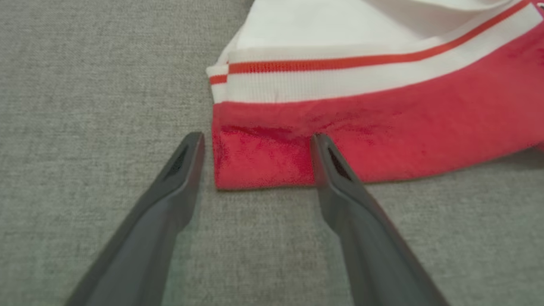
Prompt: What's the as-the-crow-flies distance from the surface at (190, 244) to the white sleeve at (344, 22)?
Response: 10.4 centimeters.

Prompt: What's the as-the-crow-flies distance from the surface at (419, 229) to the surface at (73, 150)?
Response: 12.4 centimeters.

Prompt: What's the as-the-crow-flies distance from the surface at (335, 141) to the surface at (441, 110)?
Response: 4.8 centimeters.

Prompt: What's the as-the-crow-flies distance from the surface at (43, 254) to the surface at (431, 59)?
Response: 15.8 centimeters.

